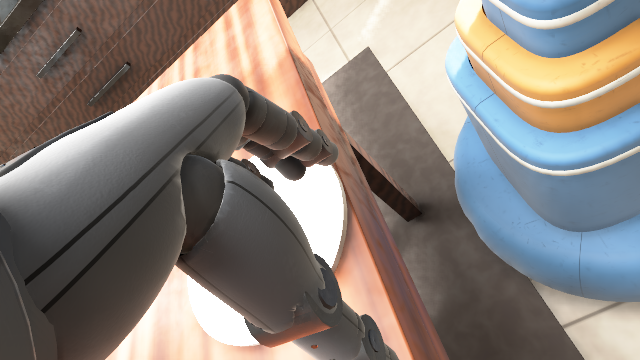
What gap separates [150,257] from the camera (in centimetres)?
6.7

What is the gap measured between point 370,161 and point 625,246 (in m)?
0.483

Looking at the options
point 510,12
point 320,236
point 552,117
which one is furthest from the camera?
point 552,117

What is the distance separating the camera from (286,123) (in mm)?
158

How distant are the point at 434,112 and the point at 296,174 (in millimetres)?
1074

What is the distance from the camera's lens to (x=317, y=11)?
1898mm

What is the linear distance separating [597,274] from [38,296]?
2.612 feet

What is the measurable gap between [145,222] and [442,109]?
3.993ft

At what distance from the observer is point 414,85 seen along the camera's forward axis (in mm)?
1295

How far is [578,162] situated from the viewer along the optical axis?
45.8 centimetres

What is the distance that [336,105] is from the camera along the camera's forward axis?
1.484 m

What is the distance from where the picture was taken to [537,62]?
437 millimetres

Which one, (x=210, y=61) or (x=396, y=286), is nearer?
(x=396, y=286)

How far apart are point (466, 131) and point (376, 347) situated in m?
0.837

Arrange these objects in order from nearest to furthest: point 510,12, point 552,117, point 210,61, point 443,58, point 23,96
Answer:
point 510,12 < point 552,117 < point 210,61 < point 443,58 < point 23,96

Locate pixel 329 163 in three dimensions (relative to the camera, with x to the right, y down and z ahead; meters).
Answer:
(0.005, -0.009, 0.209)

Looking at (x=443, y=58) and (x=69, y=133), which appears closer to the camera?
(x=69, y=133)

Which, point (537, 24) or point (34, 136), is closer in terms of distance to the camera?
point (537, 24)

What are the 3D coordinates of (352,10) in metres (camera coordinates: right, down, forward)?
(0.153, -0.798, 1.718)

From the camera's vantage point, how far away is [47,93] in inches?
79.04

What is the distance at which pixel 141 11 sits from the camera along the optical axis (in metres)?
1.834

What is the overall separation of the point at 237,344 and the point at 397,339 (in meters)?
0.128

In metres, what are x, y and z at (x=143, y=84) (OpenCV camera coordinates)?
(-1.023, -0.554, 2.117)
